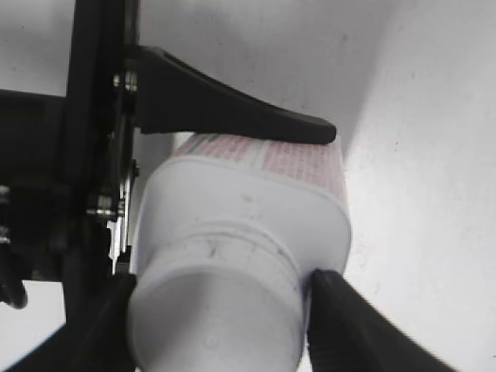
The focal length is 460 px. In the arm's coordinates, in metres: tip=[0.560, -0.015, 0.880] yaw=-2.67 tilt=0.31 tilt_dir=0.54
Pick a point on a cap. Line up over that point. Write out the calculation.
Cap: pixel (214, 331)
Going straight down, the gripper lands at: (226, 307)
Error right in the image ~ 0.005 m, after correcting for the viewing angle (in raw pixels, the point is left of the landing spot)
Error up in the image ~ 0.011 m, after correcting for the viewing angle (in raw pixels, the point is below the landing spot)
Image right, in the arm's axes = (cos(yaw), sin(yaw)) = (cos(-2.67), sin(-2.67)) = (-0.891, -0.454)
Image up, in the arm's axes = (-sin(yaw), cos(yaw)) = (0.454, -0.891)
Move = error right * image right + error up * image up = 0.005 * (-0.891, -0.454) + 0.011 * (0.454, -0.891) = (0.001, -0.012) m
Goal = tip + move = (0.560, -0.015) + (0.001, -0.012) = (0.561, -0.027) m
Length of the move = sqrt(0.001**2 + (-0.012)**2) = 0.012 m
Lined up before moving (within 0.02 m)? 0.012 < 0.02, so yes
